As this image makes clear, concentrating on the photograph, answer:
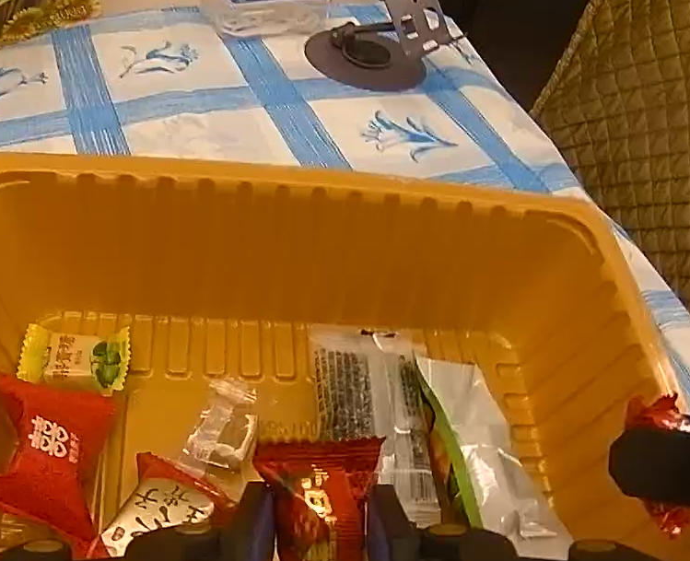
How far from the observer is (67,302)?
10.87 inches

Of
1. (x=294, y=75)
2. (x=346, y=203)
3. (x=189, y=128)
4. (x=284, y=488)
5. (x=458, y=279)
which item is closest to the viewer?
(x=284, y=488)

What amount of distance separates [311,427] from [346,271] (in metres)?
0.07

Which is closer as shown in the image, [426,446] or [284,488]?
[284,488]

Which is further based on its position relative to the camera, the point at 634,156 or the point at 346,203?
the point at 634,156

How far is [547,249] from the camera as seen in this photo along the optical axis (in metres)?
0.30

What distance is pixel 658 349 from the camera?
24.6 cm

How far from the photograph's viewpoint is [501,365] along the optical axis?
1.017 ft

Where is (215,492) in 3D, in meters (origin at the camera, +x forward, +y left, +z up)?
(0.212, 0.042, -0.068)

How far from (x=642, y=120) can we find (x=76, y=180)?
2.362ft

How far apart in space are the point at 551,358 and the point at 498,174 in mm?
150

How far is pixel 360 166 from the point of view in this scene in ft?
1.28

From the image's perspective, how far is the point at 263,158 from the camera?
378 mm

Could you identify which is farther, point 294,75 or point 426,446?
point 294,75

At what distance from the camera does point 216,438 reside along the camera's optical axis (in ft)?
0.79

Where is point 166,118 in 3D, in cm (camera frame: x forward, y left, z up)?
(38.7, 10.4, 9.6)

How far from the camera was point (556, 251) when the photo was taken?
0.30 meters

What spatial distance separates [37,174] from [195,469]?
128 millimetres

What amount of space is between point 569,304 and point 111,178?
197 millimetres

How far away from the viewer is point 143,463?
222 millimetres

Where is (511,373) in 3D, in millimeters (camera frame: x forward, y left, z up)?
(308, -77, -42)

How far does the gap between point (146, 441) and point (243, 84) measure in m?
0.26

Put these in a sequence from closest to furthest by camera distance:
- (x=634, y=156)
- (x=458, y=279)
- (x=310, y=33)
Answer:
(x=458, y=279), (x=310, y=33), (x=634, y=156)
